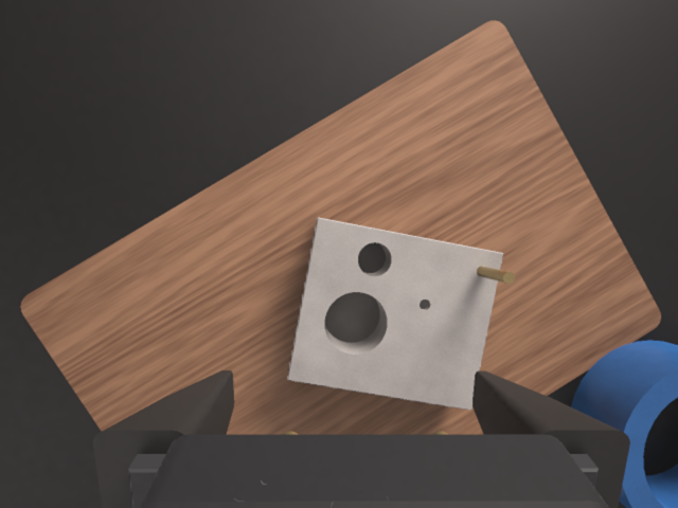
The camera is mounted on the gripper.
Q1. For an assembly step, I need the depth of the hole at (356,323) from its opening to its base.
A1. 27 millimeters

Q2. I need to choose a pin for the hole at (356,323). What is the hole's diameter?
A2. 35 millimeters

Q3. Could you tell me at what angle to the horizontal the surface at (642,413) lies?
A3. 0°

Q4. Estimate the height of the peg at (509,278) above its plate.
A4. 36 millimeters

